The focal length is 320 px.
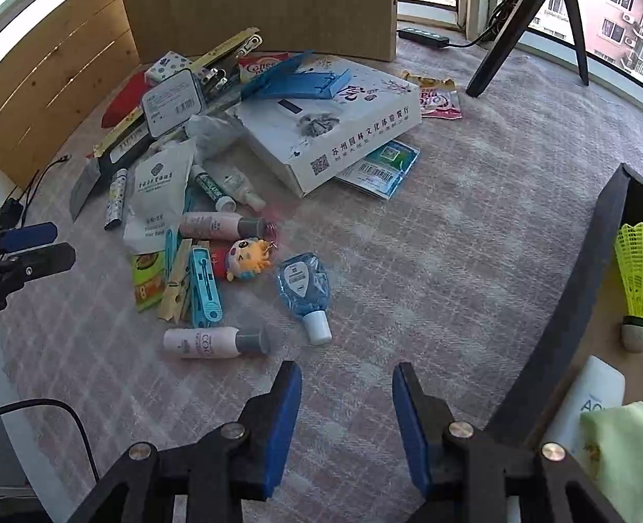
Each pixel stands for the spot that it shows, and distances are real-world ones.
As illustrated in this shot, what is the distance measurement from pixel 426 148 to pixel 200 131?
19.4 centimetres

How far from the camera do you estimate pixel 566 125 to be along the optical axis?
223 millimetres

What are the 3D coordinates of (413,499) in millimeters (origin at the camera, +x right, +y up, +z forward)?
(49, -131, 135)

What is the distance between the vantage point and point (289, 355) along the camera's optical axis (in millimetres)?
187

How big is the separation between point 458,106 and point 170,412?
34.0 centimetres

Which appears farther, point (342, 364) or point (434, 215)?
point (434, 215)

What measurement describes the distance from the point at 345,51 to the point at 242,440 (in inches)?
15.22

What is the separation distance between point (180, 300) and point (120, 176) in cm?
20.6

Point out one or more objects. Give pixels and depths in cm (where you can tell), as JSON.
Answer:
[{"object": "pink bottle", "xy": [211, 344], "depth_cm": 18.1}, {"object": "green cloth", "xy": [641, 455]}, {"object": "black container", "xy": [599, 263], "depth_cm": 12.4}, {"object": "white box", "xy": [330, 123], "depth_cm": 20.2}, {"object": "ring-light tripod", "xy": [532, 9]}]

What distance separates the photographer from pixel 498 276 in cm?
18.0

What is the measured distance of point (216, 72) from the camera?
317 millimetres

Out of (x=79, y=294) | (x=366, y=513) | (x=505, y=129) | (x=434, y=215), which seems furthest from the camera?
(x=79, y=294)

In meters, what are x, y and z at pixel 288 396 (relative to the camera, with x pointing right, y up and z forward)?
(-0.011, -0.042, 0.094)

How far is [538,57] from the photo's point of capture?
0.275 m

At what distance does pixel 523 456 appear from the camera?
59 mm

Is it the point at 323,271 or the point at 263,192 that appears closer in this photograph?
the point at 323,271

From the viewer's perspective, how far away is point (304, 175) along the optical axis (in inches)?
8.15

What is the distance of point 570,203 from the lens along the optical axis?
18.9cm
